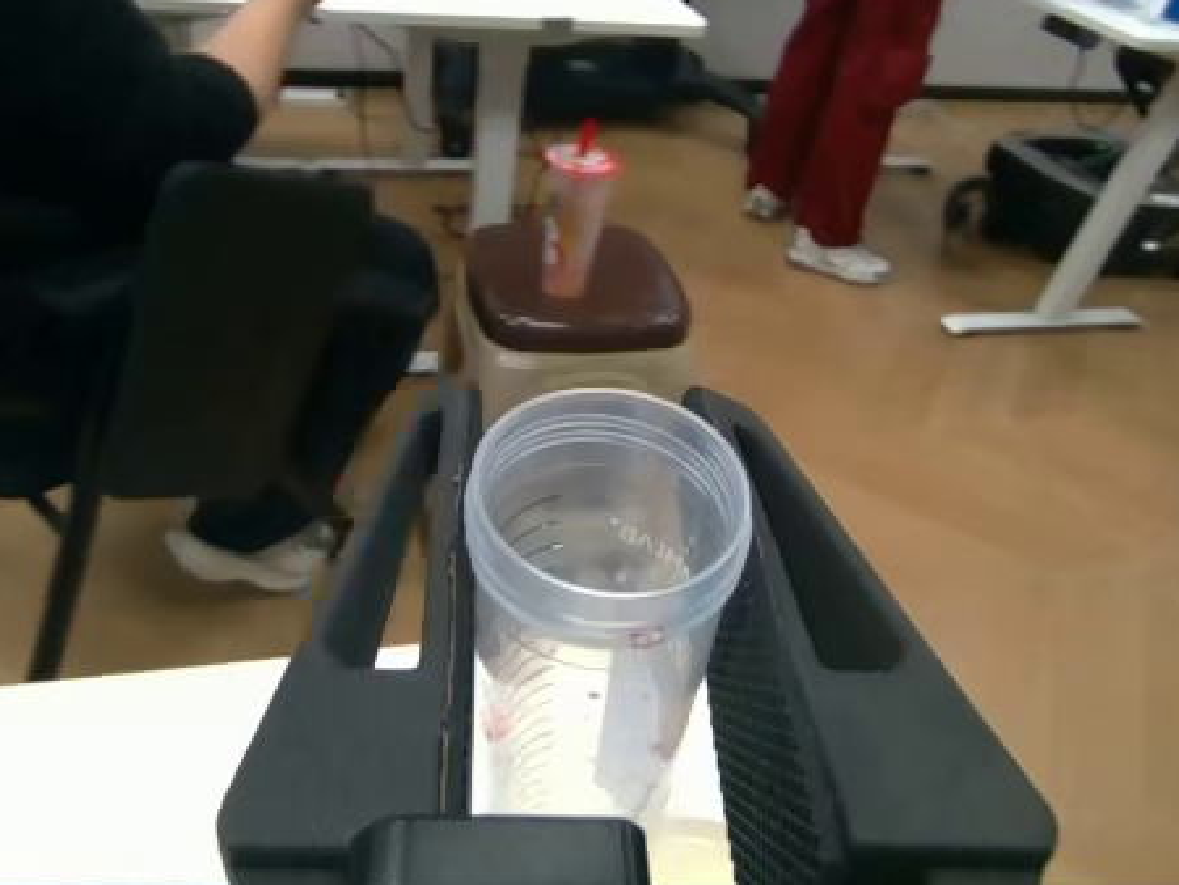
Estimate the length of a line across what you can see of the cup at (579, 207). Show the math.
Real size ≈ 18.2 cm
Edges: (576, 297), (582, 151)
Size in the image = √((582 − 576)² + (297 − 151)²) = 146 px
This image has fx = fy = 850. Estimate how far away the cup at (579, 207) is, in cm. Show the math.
Distance from the camera = focal length × real size / size in the image = 850 × 18.2 / 146 = 106.0 cm
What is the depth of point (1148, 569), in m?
1.520
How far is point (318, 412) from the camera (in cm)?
114.6
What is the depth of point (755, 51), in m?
3.117
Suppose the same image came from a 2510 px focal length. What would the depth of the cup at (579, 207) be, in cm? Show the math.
Distance from the camera = focal length × real size / size in the image = 2510 × 18.2 / 146 = 312.9 cm
